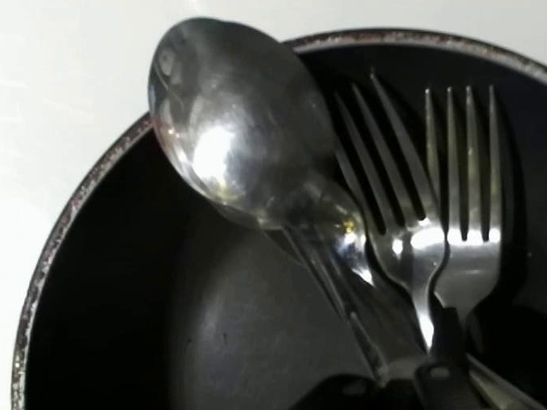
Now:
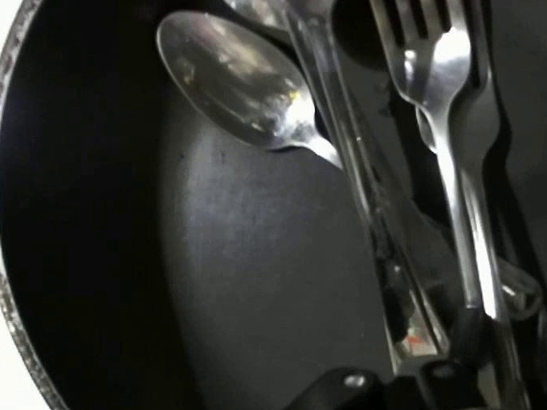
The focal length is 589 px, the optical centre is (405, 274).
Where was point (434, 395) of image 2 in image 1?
on the gripper
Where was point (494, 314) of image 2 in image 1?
out of view
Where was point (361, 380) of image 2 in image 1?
on the gripper
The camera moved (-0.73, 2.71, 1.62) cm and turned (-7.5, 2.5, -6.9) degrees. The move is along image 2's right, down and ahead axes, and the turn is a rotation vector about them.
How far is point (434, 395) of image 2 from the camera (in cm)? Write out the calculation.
Match in image 1: it moves with the camera, so can't triangulate
Depth ≈ 11.6 cm
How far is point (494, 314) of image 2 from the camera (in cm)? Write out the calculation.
Match in image 1: out of view, so can't triangulate
Depth ≈ 16.9 cm
